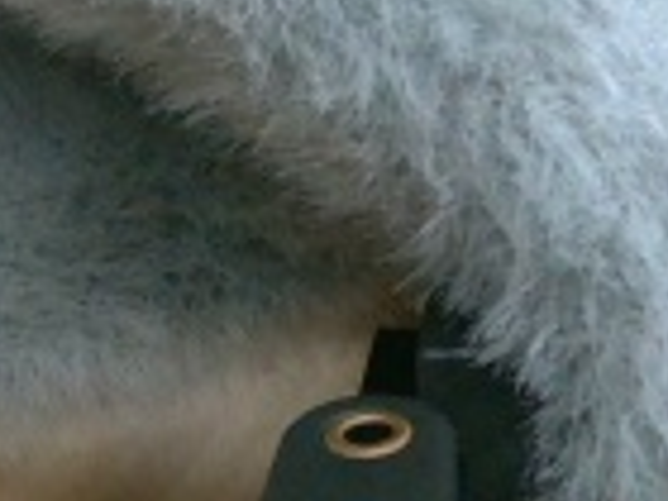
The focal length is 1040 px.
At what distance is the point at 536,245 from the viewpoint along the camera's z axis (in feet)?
0.26

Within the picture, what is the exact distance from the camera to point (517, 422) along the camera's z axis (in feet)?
0.27

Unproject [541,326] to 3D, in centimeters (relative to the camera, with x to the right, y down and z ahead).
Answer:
(1.7, 0.6, 8.1)

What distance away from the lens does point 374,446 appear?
74 millimetres

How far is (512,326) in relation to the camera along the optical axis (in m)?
0.08

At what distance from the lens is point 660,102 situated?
0.08m

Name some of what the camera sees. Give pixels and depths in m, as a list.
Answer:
- mitten [288,73]: 0.080 m

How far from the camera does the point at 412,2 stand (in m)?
0.08

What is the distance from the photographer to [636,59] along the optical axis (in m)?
0.08

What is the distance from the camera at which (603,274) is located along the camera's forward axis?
7.9 cm

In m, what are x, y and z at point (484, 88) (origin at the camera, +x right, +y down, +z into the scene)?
(0.012, -0.012, 0.078)
